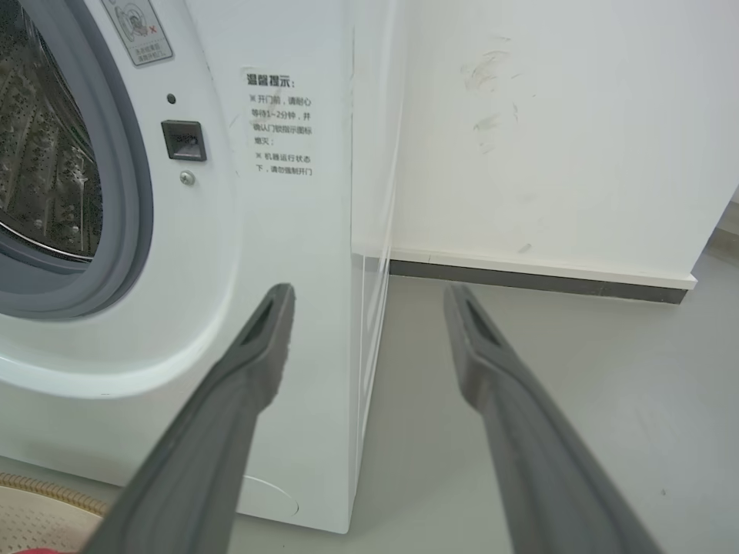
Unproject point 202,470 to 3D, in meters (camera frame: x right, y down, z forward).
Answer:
(-0.027, 0.031, 0.060)

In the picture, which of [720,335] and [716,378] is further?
[720,335]

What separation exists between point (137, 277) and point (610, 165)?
0.82 m

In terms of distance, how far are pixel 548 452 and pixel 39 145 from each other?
29.45 inches

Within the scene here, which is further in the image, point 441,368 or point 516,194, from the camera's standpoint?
point 516,194

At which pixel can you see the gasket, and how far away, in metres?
(131, 200), 0.241 metres

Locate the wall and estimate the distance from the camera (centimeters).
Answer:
(564,138), 72.8 centimeters

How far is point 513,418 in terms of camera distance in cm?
7.3

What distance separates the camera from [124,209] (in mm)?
246

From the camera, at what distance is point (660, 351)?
755mm

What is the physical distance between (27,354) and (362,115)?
1.375ft

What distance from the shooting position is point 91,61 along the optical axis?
0.639ft

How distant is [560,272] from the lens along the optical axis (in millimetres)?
861

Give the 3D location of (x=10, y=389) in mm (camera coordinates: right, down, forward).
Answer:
(-376, 118, 375)

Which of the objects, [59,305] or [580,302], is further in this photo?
[580,302]

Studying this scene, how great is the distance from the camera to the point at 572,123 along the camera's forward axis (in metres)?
0.71

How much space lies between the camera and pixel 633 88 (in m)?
0.66

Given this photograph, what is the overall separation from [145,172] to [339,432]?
25.0cm

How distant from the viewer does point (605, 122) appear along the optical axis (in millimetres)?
701
